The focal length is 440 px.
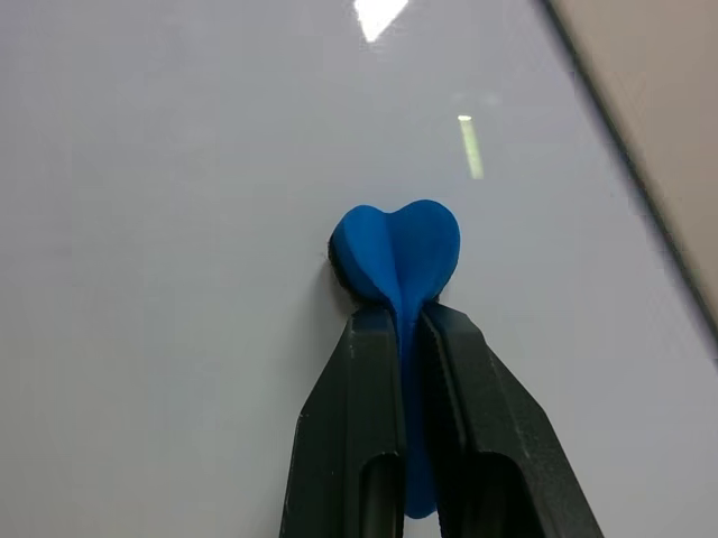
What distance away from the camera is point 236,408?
4.36 inches

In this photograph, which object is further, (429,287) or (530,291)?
(530,291)

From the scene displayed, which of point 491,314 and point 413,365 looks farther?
point 491,314

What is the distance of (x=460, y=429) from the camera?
2.46 inches

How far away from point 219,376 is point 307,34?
0.321ft

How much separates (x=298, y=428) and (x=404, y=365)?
32mm

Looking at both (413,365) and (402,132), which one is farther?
(402,132)

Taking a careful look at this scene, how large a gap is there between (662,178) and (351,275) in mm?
114

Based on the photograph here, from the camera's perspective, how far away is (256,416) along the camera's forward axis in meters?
0.11

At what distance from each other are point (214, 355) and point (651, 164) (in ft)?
0.48

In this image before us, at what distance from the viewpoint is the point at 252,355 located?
11.3cm

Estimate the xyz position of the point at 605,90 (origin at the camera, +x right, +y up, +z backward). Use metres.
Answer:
(0.083, 0.059, -0.144)

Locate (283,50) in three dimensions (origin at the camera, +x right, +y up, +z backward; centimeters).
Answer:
(-2.0, 6.1, -12.4)

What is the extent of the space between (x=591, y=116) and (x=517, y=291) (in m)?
0.06

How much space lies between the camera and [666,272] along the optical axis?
0.14 m

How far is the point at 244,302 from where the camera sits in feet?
0.38

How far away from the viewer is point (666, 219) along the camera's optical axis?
0.468ft

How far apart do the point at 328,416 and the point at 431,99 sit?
10.1 centimetres

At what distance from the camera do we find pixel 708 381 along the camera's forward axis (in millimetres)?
135

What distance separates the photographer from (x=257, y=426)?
11.0 cm

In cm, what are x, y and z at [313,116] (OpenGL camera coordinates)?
(-1.1, 4.2, -12.2)
